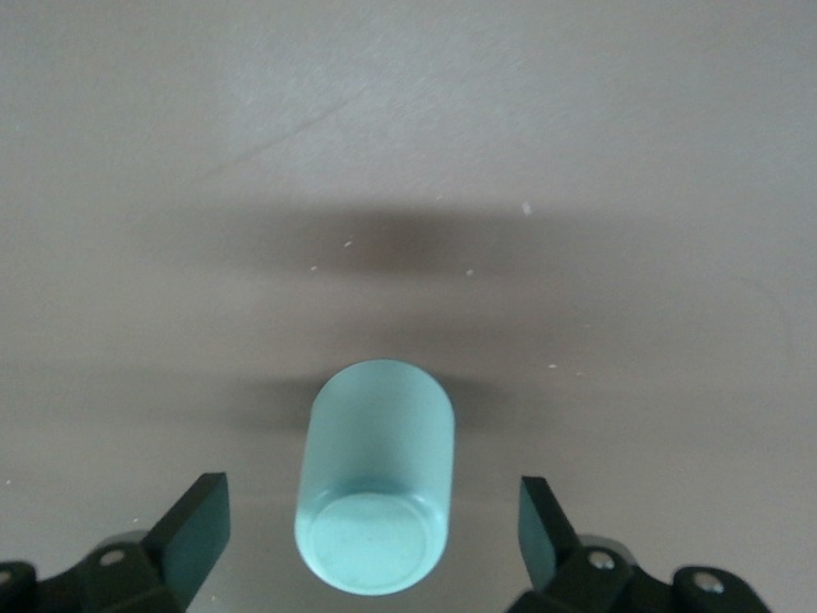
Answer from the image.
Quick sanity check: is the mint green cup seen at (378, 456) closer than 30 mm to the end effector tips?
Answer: yep
